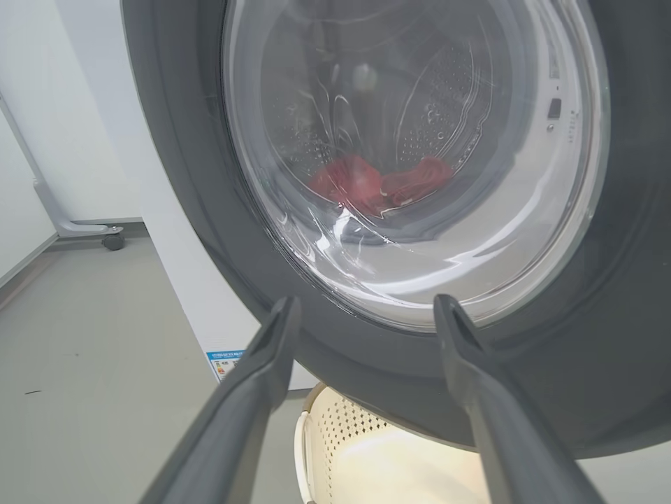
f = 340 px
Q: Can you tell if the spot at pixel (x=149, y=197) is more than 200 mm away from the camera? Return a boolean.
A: True
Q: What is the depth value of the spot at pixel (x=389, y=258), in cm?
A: 44.1 cm
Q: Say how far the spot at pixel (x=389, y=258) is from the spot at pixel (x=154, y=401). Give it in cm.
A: 46.7 cm
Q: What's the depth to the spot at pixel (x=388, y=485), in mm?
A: 441 mm
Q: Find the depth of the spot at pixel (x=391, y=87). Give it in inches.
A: 15.1 in
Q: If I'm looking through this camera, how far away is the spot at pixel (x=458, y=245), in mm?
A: 427 mm
